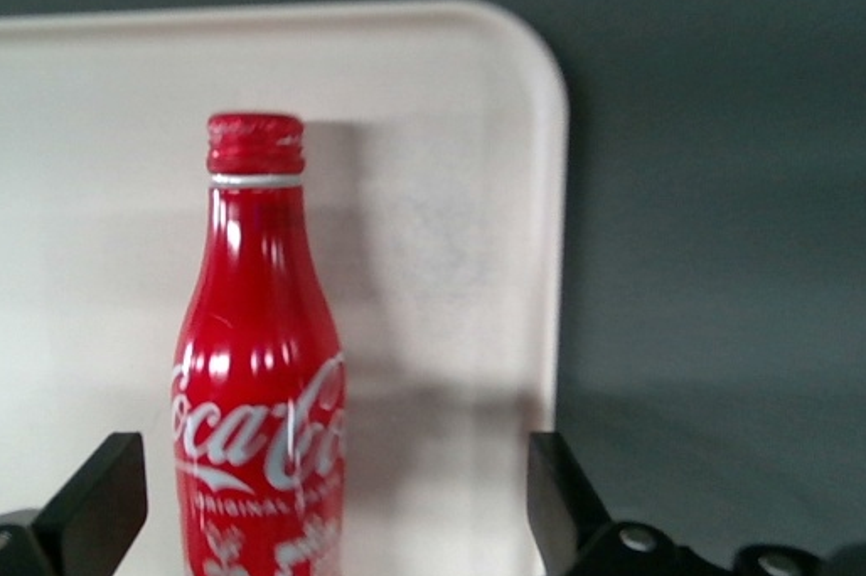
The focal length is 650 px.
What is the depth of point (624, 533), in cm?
9.6
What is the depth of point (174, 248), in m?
0.235
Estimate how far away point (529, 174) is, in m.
0.208
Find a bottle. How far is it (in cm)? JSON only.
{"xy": [258, 376], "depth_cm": 18.0}
